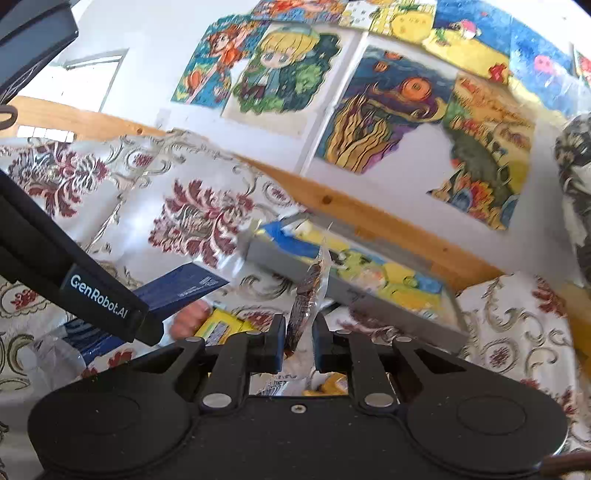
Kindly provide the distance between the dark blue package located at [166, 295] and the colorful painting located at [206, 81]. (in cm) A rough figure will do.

84 centimetres

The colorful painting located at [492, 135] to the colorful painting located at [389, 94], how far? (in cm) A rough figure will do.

29 centimetres

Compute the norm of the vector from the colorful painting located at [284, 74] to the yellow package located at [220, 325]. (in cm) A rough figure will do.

70 centimetres

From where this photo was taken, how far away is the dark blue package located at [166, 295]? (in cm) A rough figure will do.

18 centimetres

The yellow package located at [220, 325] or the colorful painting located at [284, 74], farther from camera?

the colorful painting

